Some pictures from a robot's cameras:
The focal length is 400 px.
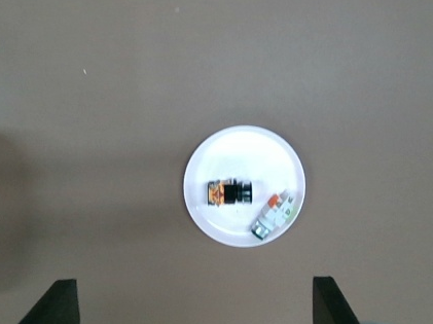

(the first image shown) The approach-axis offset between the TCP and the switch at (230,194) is 0.425 m.
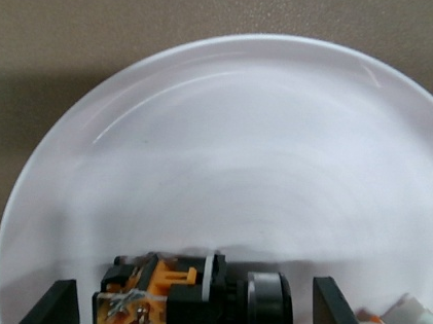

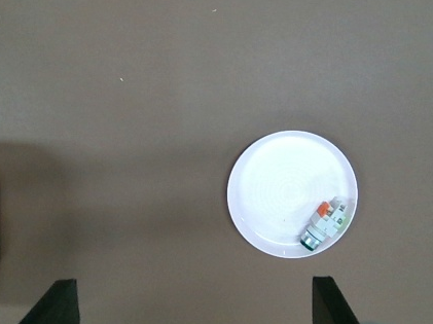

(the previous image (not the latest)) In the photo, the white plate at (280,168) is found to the right of the gripper.
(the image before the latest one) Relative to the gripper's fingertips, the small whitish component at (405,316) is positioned 0.084 m right, 0.010 m down and 0.008 m back.
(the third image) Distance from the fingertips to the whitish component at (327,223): 0.421 m.
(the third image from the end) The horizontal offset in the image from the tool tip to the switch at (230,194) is 0.027 m right.
